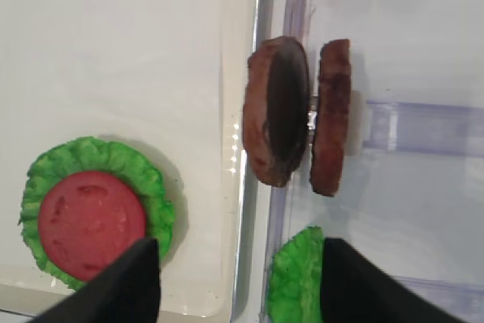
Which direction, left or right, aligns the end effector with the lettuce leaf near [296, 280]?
Right
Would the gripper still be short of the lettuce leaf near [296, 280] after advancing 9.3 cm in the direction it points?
Yep
